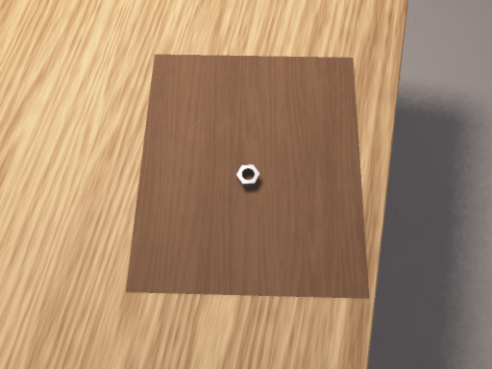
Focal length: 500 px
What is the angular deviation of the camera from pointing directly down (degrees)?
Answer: 23
